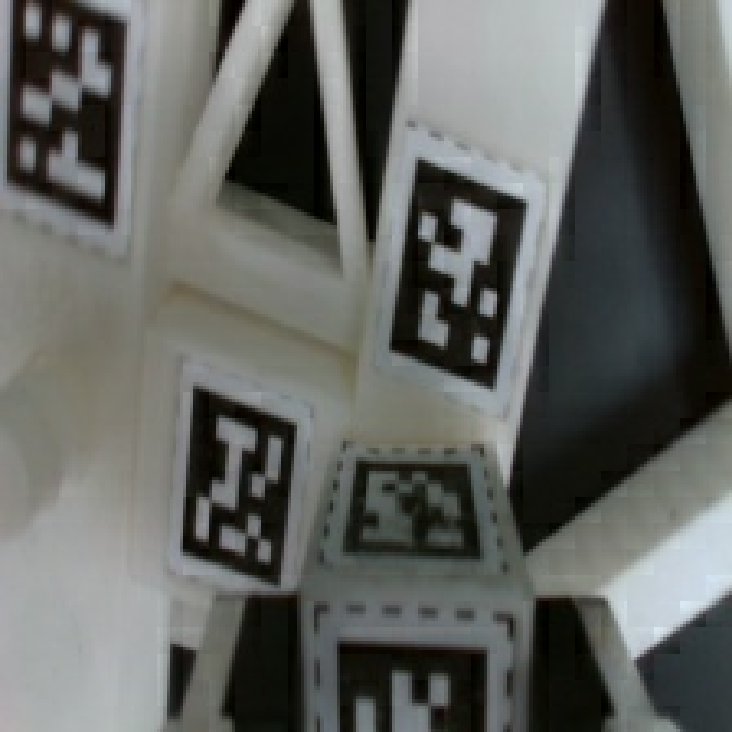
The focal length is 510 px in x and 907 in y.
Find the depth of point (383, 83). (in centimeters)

18.3 centimeters

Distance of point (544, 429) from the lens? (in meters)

0.202 meters

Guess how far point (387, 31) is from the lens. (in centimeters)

18.1 centimeters

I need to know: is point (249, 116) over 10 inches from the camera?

No

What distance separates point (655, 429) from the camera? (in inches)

7.9 inches

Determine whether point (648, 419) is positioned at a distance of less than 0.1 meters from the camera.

No

